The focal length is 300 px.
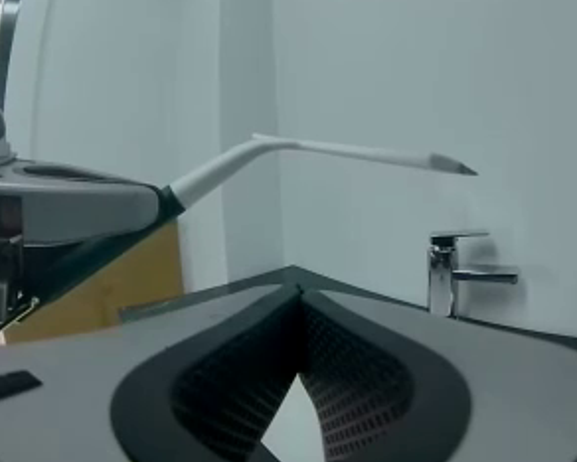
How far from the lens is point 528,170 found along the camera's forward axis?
1.296 ft

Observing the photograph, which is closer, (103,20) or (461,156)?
(461,156)

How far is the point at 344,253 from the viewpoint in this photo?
0.76 metres

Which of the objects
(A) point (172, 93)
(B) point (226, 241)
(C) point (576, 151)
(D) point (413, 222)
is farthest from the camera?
(A) point (172, 93)

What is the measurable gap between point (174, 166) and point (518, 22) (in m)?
1.11

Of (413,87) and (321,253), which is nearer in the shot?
(413,87)

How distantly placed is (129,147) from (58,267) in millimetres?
998

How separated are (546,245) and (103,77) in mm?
1323

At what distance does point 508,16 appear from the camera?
332 mm

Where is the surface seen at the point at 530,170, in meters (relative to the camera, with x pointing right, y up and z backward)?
(0.393, 0.075, -0.393)

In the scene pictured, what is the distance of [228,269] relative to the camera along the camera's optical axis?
88.1 centimetres

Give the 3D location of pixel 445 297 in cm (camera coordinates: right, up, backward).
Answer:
(26.9, -12.7, -49.7)

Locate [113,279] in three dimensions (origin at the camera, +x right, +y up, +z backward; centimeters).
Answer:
(-64.0, -20.3, -106.8)

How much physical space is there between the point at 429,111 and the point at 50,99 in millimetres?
1181

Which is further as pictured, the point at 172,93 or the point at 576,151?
the point at 172,93

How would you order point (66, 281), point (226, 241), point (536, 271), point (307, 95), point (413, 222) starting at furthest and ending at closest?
point (226, 241)
point (307, 95)
point (413, 222)
point (536, 271)
point (66, 281)

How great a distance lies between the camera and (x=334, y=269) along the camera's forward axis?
79.6 centimetres

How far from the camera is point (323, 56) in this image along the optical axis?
666mm

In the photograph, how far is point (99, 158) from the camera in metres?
0.96

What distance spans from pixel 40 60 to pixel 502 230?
141.7 centimetres

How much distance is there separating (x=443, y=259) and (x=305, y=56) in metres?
0.62

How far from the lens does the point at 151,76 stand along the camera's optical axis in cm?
95.9

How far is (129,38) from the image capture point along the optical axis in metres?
0.89
